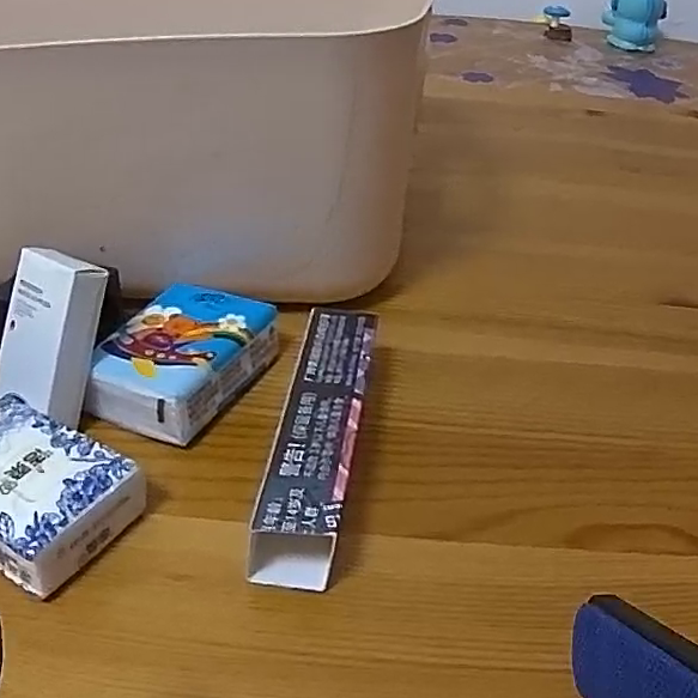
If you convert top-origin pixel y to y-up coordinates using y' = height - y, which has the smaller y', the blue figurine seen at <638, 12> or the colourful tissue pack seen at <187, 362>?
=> the colourful tissue pack
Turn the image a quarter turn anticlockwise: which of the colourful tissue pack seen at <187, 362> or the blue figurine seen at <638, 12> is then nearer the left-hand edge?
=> the blue figurine
